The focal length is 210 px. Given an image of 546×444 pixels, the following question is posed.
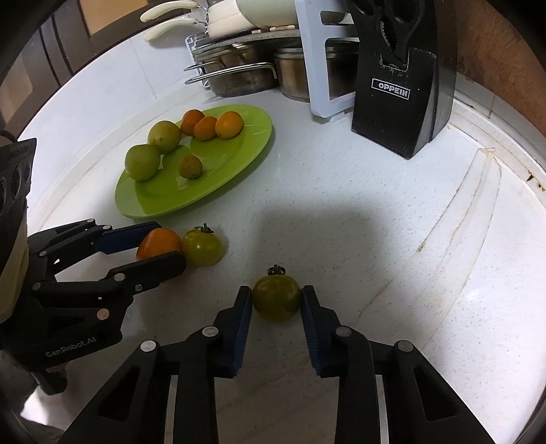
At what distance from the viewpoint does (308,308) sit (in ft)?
0.313

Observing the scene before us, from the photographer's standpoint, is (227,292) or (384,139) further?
(384,139)

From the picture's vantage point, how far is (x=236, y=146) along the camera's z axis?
0.224m

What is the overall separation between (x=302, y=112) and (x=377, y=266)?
0.240m

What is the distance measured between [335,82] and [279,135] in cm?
9.8

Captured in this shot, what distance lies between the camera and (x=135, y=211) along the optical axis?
181 millimetres

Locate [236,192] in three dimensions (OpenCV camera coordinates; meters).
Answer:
(-0.037, -0.040, 0.190)

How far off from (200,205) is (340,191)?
129 millimetres

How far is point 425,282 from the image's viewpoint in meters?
0.116

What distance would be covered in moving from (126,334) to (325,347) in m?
0.161

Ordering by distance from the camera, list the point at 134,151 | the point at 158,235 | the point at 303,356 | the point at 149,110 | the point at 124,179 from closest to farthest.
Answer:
the point at 303,356 < the point at 158,235 < the point at 134,151 < the point at 124,179 < the point at 149,110

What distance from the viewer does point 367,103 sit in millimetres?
174

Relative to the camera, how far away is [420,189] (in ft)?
0.515

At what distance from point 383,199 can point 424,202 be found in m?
0.041

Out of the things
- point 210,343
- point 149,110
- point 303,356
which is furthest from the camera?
point 149,110

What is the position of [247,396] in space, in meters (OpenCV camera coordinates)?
(-0.017, 0.097, 0.098)

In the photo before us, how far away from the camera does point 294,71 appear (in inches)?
9.43

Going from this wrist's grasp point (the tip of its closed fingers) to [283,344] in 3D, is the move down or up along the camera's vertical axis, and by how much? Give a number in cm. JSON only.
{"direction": "down", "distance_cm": 2.9}

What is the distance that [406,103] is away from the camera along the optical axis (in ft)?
0.455

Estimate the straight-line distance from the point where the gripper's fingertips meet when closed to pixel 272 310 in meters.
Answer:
0.022

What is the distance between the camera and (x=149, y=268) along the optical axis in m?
0.109

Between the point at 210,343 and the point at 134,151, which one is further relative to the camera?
the point at 134,151

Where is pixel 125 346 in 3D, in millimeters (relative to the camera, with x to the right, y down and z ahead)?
(-126, 93, 123)

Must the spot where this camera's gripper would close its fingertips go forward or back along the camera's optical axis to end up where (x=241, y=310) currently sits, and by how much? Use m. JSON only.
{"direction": "back", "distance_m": 0.035}

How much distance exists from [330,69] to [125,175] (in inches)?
11.65

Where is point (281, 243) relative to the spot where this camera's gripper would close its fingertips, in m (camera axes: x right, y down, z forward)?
(0.003, -0.030, 0.024)

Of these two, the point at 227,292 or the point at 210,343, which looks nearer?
the point at 210,343
